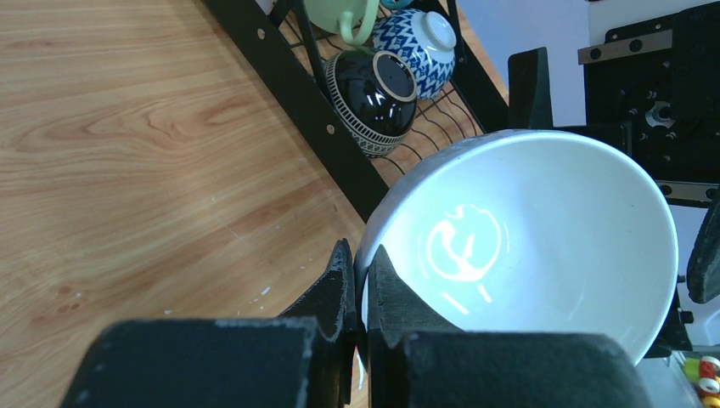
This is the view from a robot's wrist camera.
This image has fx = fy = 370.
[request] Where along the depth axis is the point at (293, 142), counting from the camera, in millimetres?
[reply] Somewhere near 352 mm.
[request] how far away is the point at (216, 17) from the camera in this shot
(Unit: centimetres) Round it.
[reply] 33 cm from the camera.
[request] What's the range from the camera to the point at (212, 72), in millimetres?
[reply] I'd estimate 324 mm.
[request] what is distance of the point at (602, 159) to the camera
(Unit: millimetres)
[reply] The depth is 118 mm.
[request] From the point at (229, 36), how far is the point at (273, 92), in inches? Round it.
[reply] About 3 in.
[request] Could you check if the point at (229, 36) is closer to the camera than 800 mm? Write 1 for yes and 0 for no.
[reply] 1
